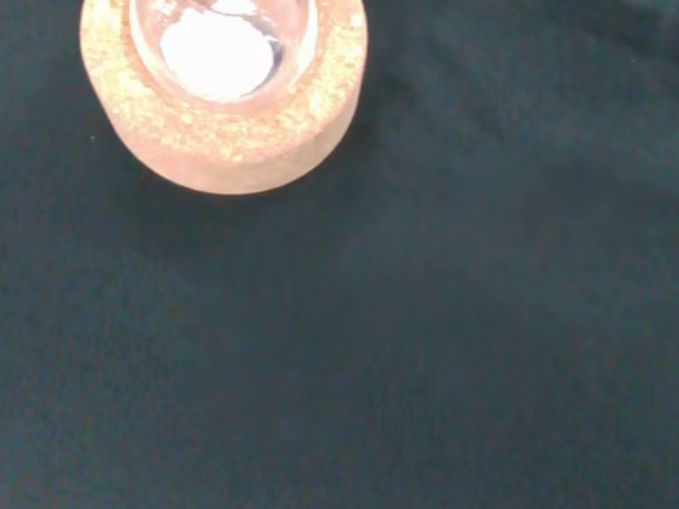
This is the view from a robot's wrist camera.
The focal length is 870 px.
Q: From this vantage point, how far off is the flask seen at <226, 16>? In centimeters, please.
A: 22.4 cm
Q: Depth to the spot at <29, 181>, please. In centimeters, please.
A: 25.9 cm
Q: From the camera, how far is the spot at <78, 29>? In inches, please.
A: 10.7 in
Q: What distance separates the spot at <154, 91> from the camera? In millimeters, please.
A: 235 mm
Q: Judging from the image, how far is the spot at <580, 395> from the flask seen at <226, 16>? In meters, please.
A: 0.145 m
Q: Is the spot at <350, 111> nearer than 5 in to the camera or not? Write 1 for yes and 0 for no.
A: 0
